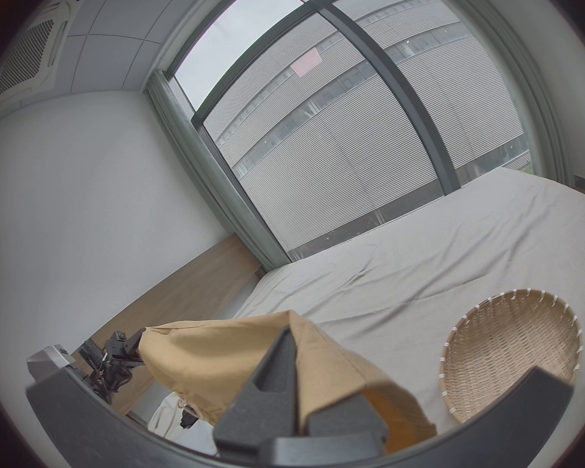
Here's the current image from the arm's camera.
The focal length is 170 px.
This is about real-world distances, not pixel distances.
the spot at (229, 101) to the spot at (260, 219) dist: 109.1 cm
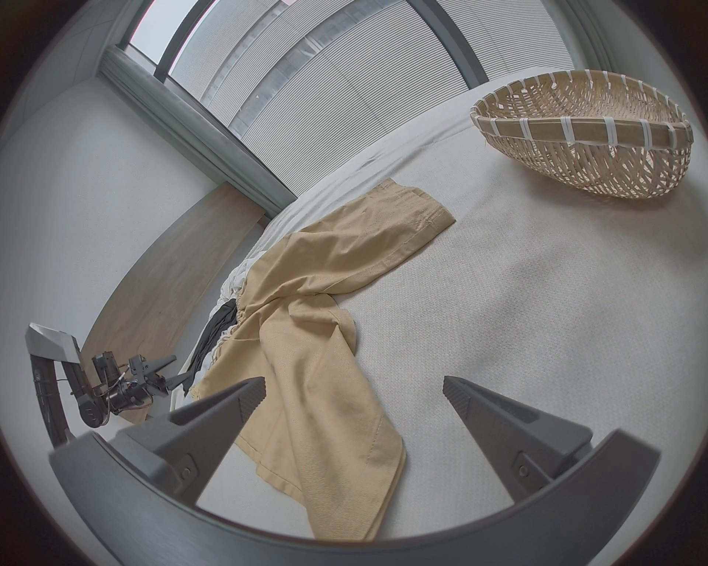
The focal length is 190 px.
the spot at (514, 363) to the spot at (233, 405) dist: 14.3 cm
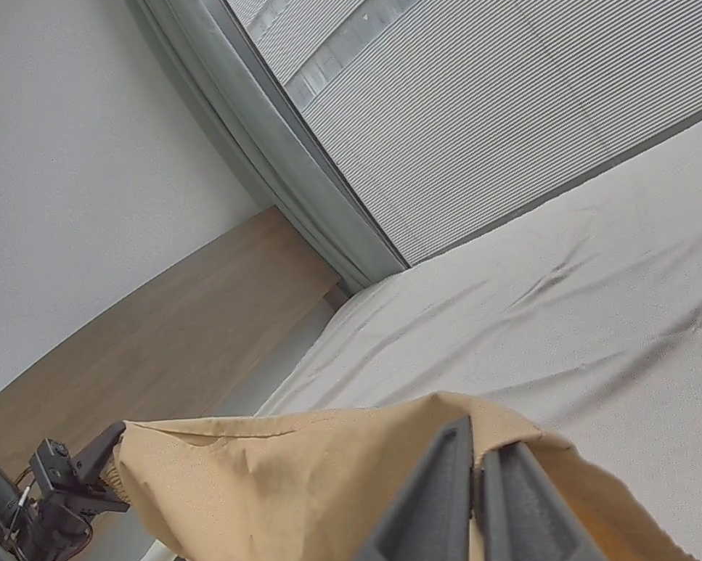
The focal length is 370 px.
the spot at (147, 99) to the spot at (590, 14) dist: 160.2 cm
